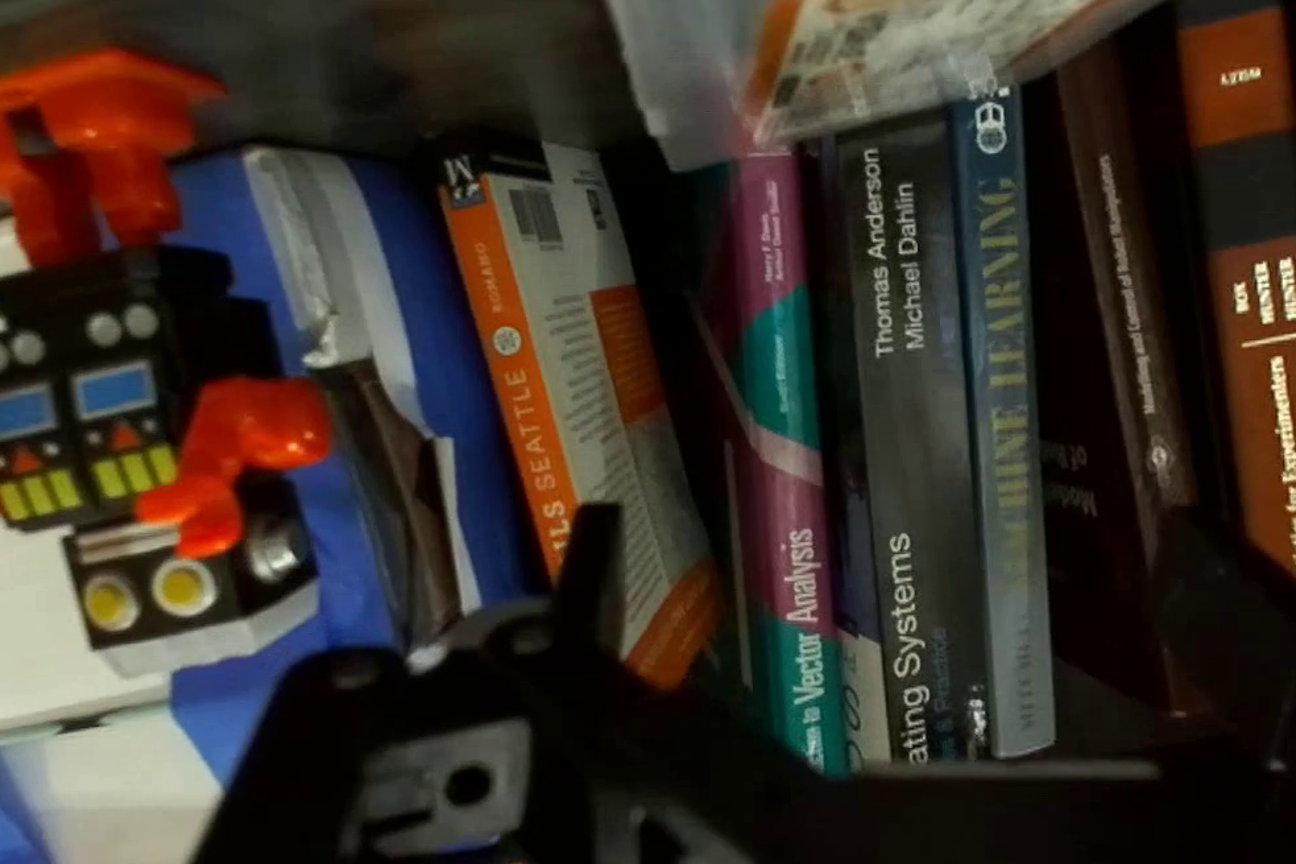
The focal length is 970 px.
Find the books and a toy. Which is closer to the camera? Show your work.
Books: at (1000, 380), depth: about 28.7 cm
Toy: at (111, 387), depth: about 14.6 cm
Comparison: 14.6 < 28.7
Closer to the camera: toy
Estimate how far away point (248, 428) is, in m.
0.145
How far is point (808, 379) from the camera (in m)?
0.298
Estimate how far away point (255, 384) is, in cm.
15.2
